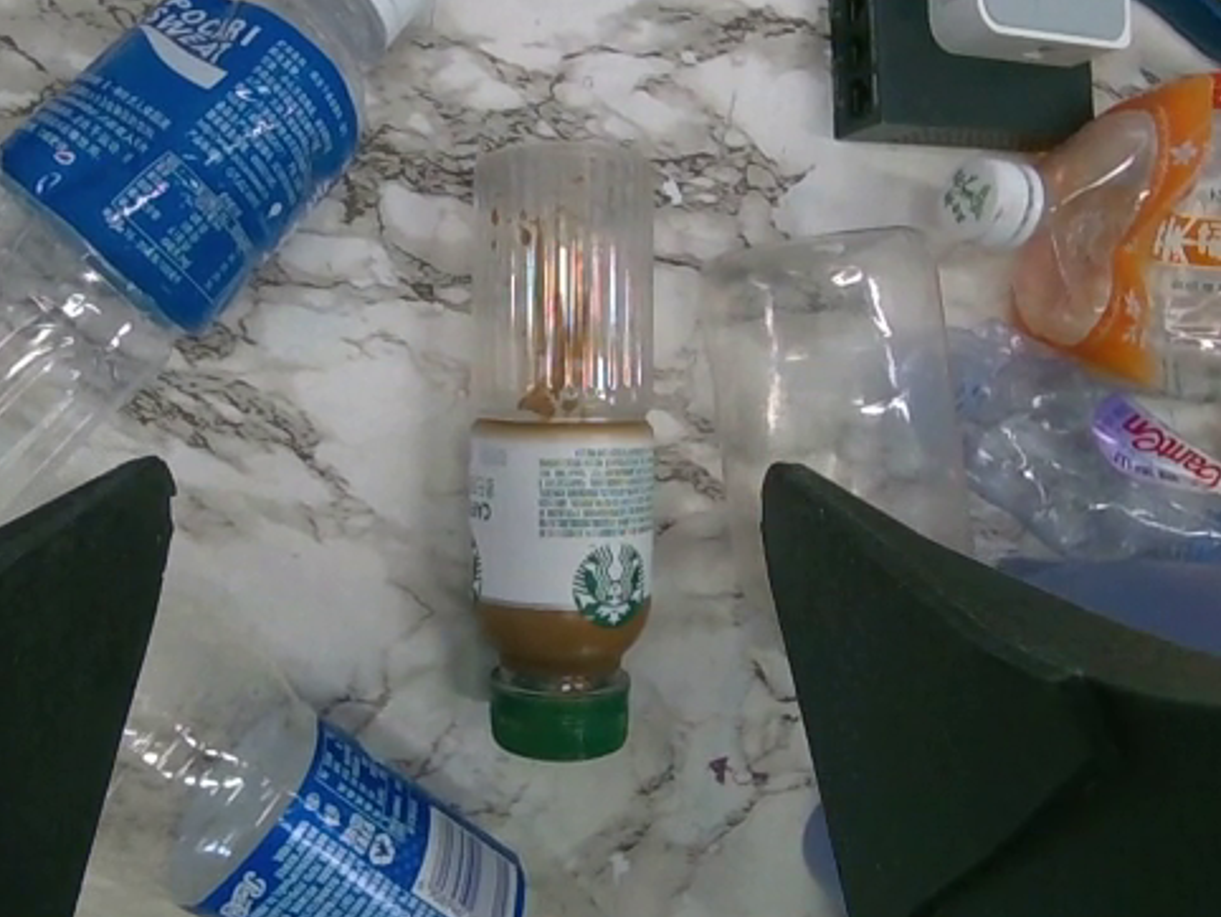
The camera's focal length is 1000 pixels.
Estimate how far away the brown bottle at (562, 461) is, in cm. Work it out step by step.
Real span ≈ 16.8 cm
Endpoints: (562, 145), (562, 758)
Span in pixels = 758 - 145 = 613 px
Depth = focal length * real span / span in pixels = 1000 * 16.8 / 613 = 27.4 cm
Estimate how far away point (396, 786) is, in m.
0.257
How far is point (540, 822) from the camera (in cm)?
31.4
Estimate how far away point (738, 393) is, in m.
0.329
